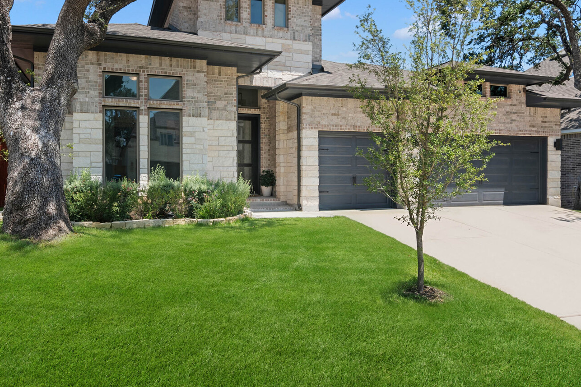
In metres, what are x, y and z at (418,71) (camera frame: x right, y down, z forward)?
(1.47, -1.41, 4.69)

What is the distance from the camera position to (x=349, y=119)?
1184cm

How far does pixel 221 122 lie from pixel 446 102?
7778 mm

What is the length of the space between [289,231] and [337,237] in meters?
0.98

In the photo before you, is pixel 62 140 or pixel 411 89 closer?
pixel 411 89

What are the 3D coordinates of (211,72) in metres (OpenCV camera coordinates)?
(-2.25, -3.43, 11.22)

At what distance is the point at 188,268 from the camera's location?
5416mm

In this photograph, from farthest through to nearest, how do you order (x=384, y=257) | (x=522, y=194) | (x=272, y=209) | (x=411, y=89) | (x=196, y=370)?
(x=522, y=194)
(x=272, y=209)
(x=384, y=257)
(x=411, y=89)
(x=196, y=370)

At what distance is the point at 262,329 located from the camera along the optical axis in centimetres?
389

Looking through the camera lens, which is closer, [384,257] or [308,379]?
[308,379]

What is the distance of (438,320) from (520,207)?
34.1ft

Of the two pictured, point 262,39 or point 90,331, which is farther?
point 262,39

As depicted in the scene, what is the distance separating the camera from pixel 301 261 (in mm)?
5981

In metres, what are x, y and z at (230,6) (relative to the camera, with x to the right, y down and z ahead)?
(-2.00, -6.20, 13.14)

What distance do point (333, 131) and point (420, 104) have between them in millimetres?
7105

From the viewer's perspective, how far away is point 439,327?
13.9ft

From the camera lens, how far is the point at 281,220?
9352mm

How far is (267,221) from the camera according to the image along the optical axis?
30.3 feet

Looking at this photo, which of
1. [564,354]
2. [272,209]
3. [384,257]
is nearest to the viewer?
[564,354]

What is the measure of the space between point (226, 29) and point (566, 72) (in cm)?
1300

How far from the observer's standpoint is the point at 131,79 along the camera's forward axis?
10214 mm

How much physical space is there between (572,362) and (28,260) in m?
6.27

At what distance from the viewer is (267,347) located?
359cm
